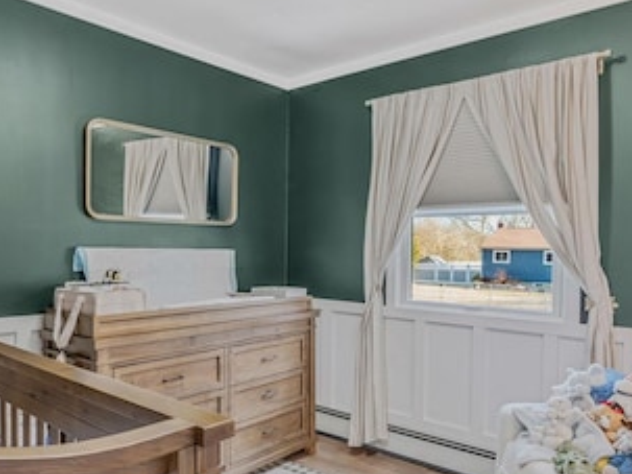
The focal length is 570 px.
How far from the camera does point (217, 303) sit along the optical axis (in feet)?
9.57

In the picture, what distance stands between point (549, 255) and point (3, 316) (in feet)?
8.72

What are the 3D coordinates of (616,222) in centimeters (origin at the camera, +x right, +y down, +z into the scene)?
(139, -6, 274)

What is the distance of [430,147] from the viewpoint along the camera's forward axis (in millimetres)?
3271

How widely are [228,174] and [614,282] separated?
219 centimetres

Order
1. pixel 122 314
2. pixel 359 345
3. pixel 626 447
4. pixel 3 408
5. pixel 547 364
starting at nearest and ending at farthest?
pixel 3 408
pixel 626 447
pixel 122 314
pixel 547 364
pixel 359 345

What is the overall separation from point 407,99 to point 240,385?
1.87 metres

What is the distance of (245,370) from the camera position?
3035 mm

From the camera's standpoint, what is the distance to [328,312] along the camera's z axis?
12.4ft

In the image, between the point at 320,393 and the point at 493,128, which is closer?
the point at 493,128

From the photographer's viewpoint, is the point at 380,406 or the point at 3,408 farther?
the point at 380,406

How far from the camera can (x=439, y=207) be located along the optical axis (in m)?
3.33

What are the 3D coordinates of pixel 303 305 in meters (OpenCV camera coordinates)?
(-0.08, 0.41, 3.37)

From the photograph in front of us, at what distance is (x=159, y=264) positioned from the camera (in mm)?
3097

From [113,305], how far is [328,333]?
1.65m

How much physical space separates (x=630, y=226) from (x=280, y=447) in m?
2.12

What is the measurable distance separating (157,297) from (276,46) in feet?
5.33

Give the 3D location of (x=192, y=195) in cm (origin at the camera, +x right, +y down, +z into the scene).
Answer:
(-73, -24, 336)

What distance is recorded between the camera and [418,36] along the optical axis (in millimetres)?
3287

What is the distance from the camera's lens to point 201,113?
3.46 metres

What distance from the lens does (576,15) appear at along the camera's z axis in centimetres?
286

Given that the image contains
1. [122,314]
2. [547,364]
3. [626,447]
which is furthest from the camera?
[547,364]

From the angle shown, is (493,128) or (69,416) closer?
(69,416)
